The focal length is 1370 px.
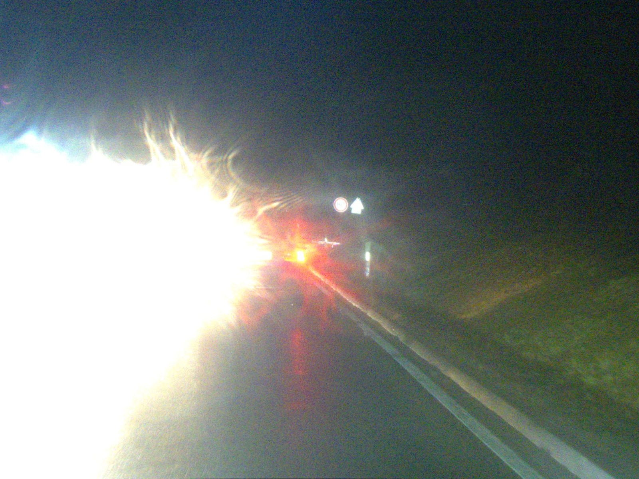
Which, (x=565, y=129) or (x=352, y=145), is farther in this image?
(x=352, y=145)

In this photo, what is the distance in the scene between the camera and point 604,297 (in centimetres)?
1652

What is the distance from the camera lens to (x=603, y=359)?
13.2 m

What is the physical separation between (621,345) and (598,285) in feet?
16.2

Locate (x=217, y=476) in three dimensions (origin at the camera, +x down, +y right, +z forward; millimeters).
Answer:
(1439, -625, 8366)

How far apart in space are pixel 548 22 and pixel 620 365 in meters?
18.6

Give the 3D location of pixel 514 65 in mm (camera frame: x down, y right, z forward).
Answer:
(-4549, 5112, 36017)

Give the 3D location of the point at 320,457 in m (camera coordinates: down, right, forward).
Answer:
(1.45, 0.01, 9.13)

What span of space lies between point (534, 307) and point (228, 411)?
857cm

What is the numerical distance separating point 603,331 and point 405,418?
4431 millimetres

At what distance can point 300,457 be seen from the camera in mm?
9065

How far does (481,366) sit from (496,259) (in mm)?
13508

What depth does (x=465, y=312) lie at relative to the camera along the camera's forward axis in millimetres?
22021

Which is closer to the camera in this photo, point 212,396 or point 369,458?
point 369,458

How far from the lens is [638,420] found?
33.1 ft

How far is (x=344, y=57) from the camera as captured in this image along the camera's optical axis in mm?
49055

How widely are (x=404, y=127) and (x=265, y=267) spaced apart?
34.7 meters

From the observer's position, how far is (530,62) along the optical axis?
3112cm

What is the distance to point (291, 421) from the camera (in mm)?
10511

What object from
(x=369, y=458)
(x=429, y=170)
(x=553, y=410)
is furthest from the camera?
(x=429, y=170)

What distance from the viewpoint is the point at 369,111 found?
56.5 meters

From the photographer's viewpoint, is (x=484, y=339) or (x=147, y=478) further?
(x=484, y=339)

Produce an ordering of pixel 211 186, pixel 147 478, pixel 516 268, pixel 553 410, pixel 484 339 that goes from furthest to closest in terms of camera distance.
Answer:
pixel 516 268
pixel 211 186
pixel 484 339
pixel 553 410
pixel 147 478
